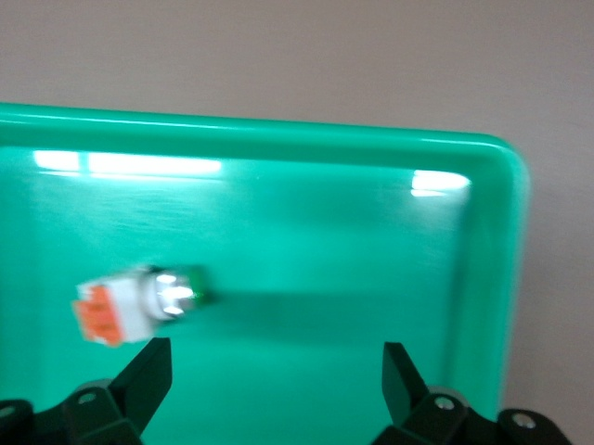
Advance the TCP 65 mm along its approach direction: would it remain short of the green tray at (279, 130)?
Nope.

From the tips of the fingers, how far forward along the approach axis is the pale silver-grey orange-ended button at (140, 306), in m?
0.035 m.

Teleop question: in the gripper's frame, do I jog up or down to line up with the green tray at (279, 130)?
Up.

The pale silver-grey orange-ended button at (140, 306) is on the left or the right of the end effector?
Left.

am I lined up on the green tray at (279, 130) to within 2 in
Nope.

